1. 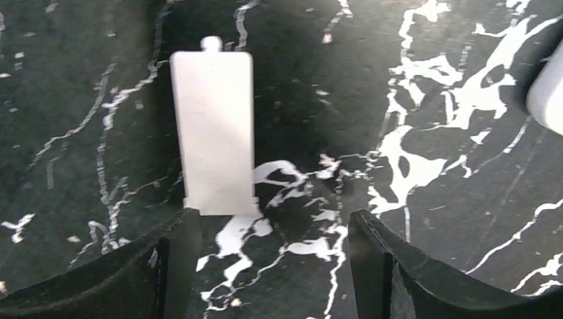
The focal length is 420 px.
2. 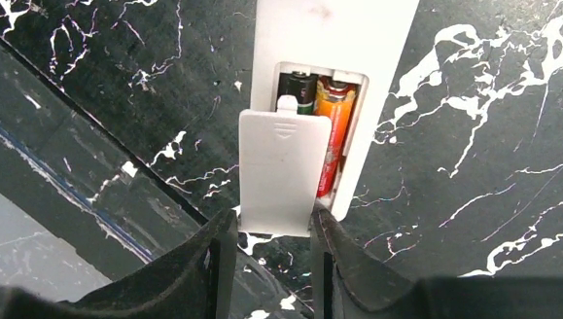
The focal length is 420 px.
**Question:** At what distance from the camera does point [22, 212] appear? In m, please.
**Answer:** roughly 0.357 m

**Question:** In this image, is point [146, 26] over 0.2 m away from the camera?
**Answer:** yes

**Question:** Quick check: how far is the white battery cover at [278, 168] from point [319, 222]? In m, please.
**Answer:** roughly 0.021 m

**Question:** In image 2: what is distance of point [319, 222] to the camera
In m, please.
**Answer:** roughly 0.127 m

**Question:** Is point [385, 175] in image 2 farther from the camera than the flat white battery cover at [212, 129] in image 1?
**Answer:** yes

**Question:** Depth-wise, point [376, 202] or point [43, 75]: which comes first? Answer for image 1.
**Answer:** point [43, 75]

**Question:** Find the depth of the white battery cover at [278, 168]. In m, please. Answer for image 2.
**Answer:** roughly 0.124 m

